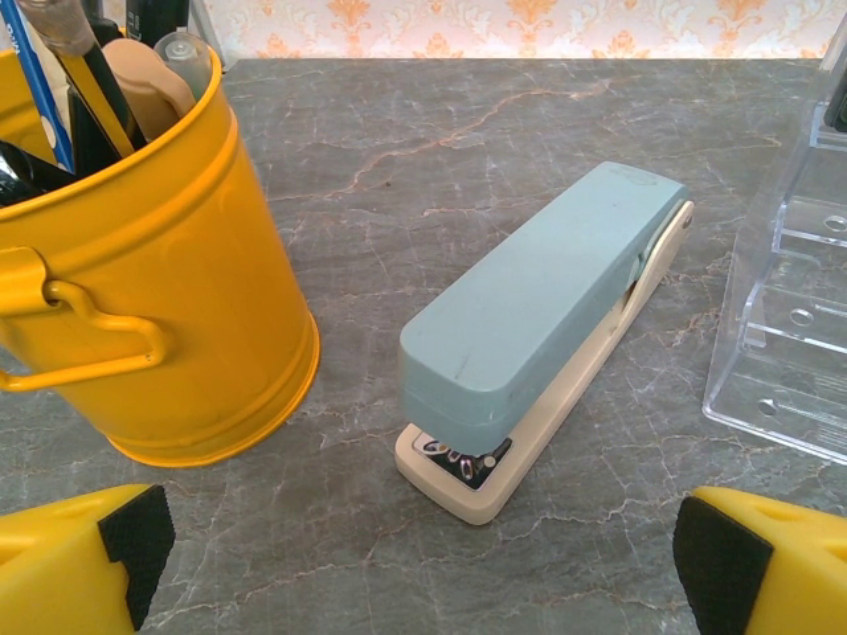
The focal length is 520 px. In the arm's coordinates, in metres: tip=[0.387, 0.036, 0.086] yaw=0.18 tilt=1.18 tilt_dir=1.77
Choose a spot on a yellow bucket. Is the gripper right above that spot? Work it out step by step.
Yellow bucket: at (159, 304)
Spot straight below the gripper: (441, 613)
Error right in the image: about -0.067 m
Error up in the image: about 0.054 m
Image right, in the arm's axes = (cos(yaw), sin(yaw)) = (cos(0.18), sin(0.18)) = (0.984, 0.179)
Image up, in the arm's axes = (-sin(yaw), cos(yaw)) = (-0.179, 0.984)
Move = error right * image right + error up * image up = -0.067 * (0.984, 0.179) + 0.054 * (-0.179, 0.984) = (-0.076, 0.041) m
Goal = tip + move = (0.387, 0.036) + (-0.076, 0.041) = (0.311, 0.077) m
Distance to move = sqrt((-0.076)^2 + 0.041^2) = 0.086 m
Lined up (within 0.02 m)? 0.086 >= 0.02, so no
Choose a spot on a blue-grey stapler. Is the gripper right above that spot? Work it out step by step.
Blue-grey stapler: at (543, 318)
Spot straight below the gripper: (441, 613)
Error right in the image: about 0.031 m
Error up in the image: about 0.055 m
Image right, in the arm's axes = (cos(yaw), sin(yaw)) = (cos(0.18), sin(0.18)) = (0.984, 0.179)
Image up, in the arm's axes = (-sin(yaw), cos(yaw)) = (-0.179, 0.984)
Move = error right * image right + error up * image up = 0.031 * (0.984, 0.179) + 0.055 * (-0.179, 0.984) = (0.021, 0.060) m
Goal = tip + move = (0.387, 0.036) + (0.021, 0.060) = (0.408, 0.096) m
Distance to move = sqrt(0.021^2 + 0.060^2) = 0.064 m
Lined up (within 0.02 m)? 0.064 >= 0.02, so no
